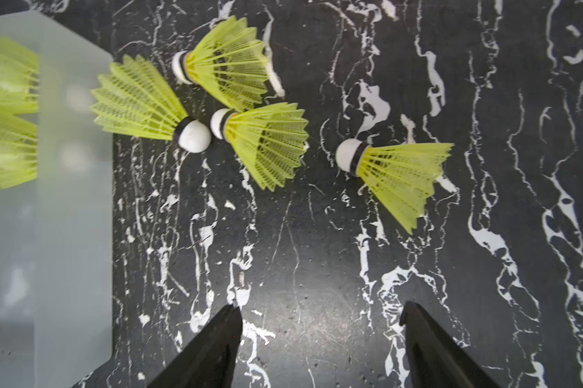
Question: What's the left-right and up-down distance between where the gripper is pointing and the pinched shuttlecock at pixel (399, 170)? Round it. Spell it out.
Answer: right five centimetres, up three centimetres

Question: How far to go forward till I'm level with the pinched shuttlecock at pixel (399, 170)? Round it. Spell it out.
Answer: eight centimetres

